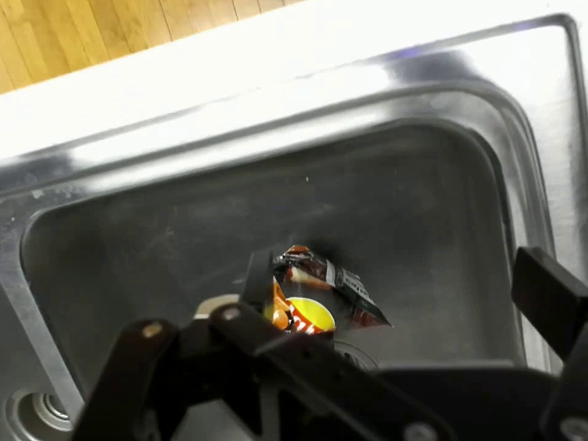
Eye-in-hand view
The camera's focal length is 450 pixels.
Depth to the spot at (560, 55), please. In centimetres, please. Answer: roughly 23.9 centimetres
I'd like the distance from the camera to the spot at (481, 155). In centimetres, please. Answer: roughly 27.4 centimetres
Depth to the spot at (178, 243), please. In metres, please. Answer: roughly 0.466 metres
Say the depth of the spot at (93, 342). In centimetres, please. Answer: roughly 41.4 centimetres
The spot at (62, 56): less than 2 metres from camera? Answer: yes
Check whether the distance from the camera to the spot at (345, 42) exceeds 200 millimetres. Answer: yes
